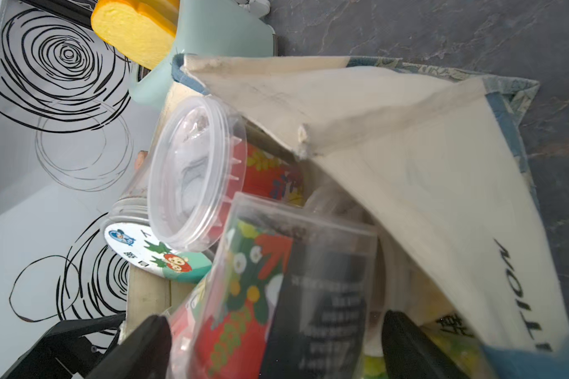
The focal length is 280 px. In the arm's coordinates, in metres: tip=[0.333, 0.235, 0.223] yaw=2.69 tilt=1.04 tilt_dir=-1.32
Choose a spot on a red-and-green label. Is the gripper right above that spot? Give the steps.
Red-and-green label: at (274, 299)
Going straight down, the gripper lands at: (277, 327)
Gap right in the picture ≈ 0.014 m
Gap up in the picture ≈ 0.011 m
Picture right, in the arm's axes = (cos(yaw), sin(yaw)) = (cos(2.69), sin(2.69)) = (-0.900, 0.436)
Picture up, in the arm's axes = (-sin(yaw), cos(yaw)) = (-0.436, -0.900)
Move = gap right × picture right + gap up × picture up = 0.014 × (-0.900, 0.436) + 0.011 × (-0.436, -0.900) = (-0.017, -0.004) m
New position = tip + move = (0.333, 0.235) + (-0.017, -0.004) = (0.316, 0.231) m
Length of the move = √((-0.017)² + (-0.004)²) = 0.017 m
Lined up (within 0.02 m)? 0.017 < 0.02, so yes
